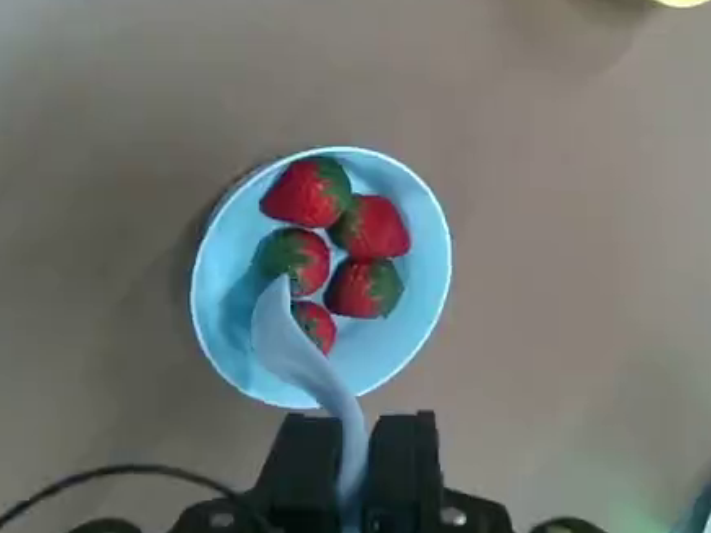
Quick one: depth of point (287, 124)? Roughly 0.294 metres.
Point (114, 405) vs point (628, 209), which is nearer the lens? Should be point (114, 405).
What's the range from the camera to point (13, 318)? The camera is 0.272 metres from point (13, 318).
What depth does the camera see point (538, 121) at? It's 0.350 metres away.
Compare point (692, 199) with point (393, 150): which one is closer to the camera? Point (393, 150), by the look of it.
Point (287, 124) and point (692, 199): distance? It comes to 0.295 metres.
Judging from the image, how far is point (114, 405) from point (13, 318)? approx 0.060 metres
